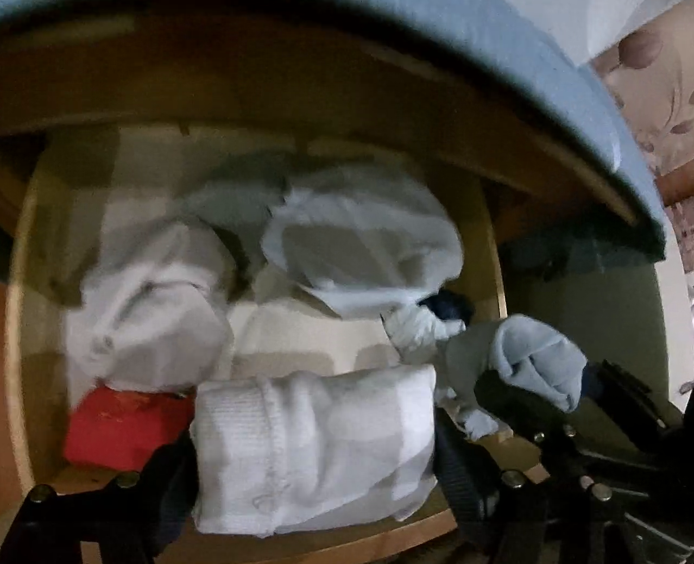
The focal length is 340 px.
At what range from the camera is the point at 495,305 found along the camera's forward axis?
0.934 ft

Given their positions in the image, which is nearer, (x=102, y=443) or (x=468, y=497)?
(x=468, y=497)

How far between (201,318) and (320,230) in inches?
4.22

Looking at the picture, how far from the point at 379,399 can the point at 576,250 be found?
297 millimetres

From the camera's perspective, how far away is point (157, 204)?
8.99 inches

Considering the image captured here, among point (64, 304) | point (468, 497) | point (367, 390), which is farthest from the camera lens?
point (64, 304)

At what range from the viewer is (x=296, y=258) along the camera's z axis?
20.1cm

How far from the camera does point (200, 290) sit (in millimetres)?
142

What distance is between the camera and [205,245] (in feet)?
0.50

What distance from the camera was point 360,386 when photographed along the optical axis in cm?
10.2

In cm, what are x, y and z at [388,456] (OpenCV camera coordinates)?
(1.4, 5.3, 9.2)

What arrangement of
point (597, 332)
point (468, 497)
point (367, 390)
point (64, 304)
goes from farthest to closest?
point (597, 332) → point (64, 304) → point (367, 390) → point (468, 497)

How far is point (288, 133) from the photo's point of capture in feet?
0.96

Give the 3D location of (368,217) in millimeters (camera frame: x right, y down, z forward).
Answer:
(16, -49, 250)

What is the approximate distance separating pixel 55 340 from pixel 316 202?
8.56 inches

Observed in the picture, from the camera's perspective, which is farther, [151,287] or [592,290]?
[592,290]

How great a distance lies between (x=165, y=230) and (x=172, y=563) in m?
0.15

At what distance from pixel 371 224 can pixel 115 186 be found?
0.682ft

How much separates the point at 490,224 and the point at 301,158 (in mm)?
182

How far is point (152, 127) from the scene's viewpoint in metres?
0.24

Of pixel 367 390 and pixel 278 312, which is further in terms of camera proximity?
pixel 278 312

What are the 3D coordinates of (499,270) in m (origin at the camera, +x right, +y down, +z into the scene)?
(0.142, -0.013, 0.289)

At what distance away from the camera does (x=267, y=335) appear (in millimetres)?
247
